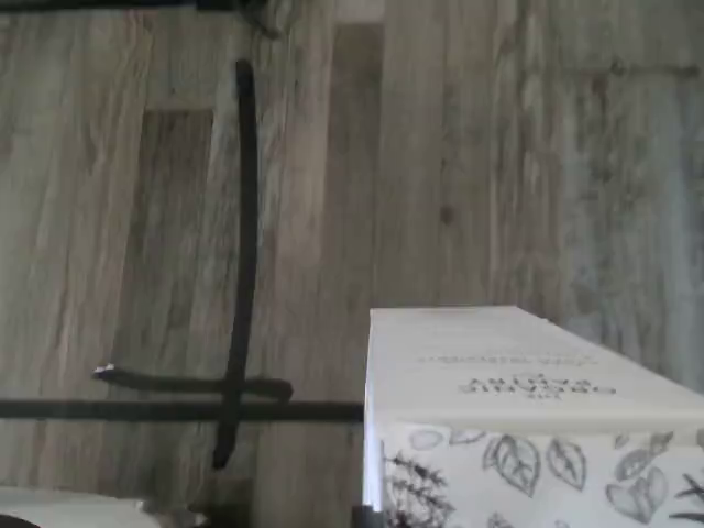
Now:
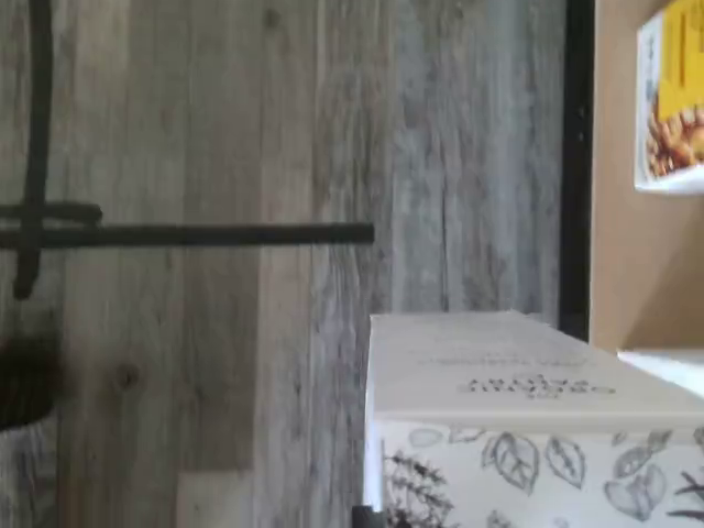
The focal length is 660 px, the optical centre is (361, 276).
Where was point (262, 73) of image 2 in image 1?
[439, 263]
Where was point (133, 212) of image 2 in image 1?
[319, 390]
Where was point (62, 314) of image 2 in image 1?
[252, 484]
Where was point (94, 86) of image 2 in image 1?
[291, 275]
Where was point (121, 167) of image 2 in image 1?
[311, 348]
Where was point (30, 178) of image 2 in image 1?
[233, 357]
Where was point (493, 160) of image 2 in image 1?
[672, 347]
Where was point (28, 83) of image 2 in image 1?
[236, 273]
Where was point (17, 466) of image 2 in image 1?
out of view
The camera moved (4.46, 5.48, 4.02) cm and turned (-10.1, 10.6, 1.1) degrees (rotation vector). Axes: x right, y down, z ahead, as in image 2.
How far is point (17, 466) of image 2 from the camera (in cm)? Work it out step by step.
In image 1: out of view, so can't triangulate
Depth by eye ≈ 57.0 cm
